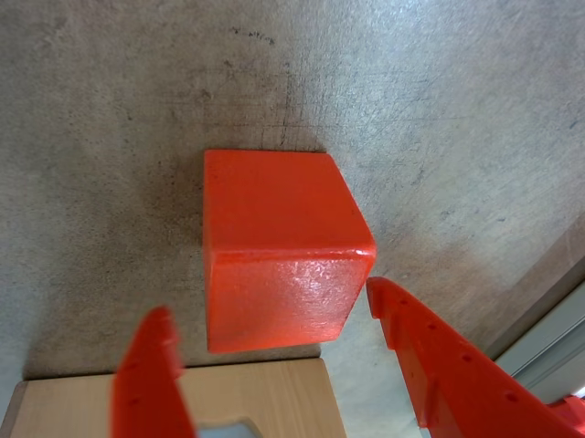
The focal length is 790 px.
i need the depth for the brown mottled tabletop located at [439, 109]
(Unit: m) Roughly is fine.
Approx. 0.16 meters.
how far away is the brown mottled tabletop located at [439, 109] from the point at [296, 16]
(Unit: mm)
Approx. 41 millimeters.
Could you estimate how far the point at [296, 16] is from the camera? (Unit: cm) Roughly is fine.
Approx. 14 centimeters.
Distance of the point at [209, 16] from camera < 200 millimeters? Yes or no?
Yes.
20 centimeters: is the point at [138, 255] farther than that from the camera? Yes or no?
No.
